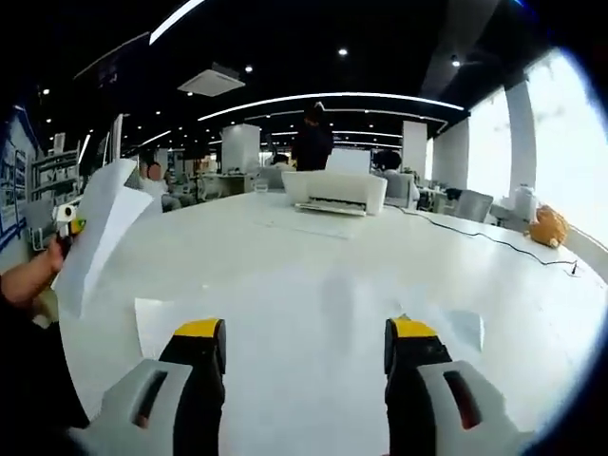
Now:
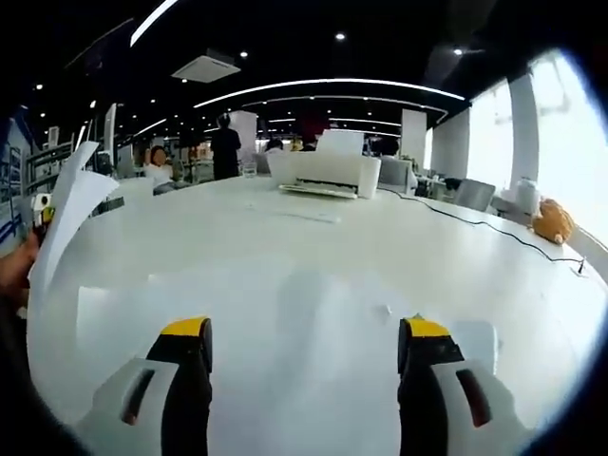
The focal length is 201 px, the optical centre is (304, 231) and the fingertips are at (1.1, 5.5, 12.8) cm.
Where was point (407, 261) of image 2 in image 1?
[410, 273]
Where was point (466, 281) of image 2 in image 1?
[461, 288]
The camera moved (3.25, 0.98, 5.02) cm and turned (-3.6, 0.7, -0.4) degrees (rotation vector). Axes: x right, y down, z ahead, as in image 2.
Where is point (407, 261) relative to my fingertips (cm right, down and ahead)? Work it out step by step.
Match in image 1: (410, 273)
Lens distortion: too large to triangulate
Depth ~ 26.8 cm
Right of the camera ~ 15.2 cm
Down from the camera ~ 4.5 cm
From the fingertips = (right, down, depth) - fingertips = (15.2, 4.5, 26.8) - (1.1, 5.5, 12.8) = (14.1, -1.0, 14.0) cm
Between the fingers? no
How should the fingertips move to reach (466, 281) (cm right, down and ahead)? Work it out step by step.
Match in image 1: (461, 288)
Lens distortion: too large to triangulate
Depth ~ 20.9 cm
Right of the camera ~ 23.1 cm
Down from the camera ~ 7.2 cm
From the fingertips = (right, down, depth) - fingertips = (23.1, 7.2, 20.9) - (1.1, 5.5, 12.8) = (22.0, 1.7, 8.1) cm
Between the fingers? no
